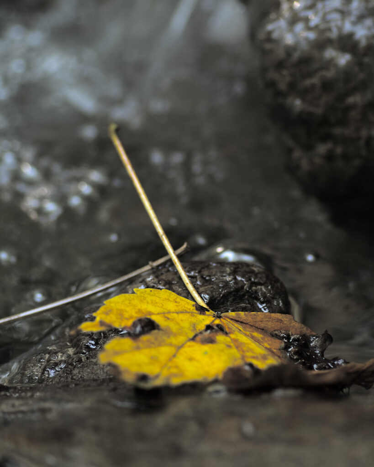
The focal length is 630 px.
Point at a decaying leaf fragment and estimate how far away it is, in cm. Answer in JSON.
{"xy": [186, 339], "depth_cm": 18.5}
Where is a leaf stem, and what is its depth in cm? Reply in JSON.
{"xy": [152, 213], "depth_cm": 24.6}
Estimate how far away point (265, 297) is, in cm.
23.2
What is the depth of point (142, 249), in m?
0.292
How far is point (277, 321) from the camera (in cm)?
20.5
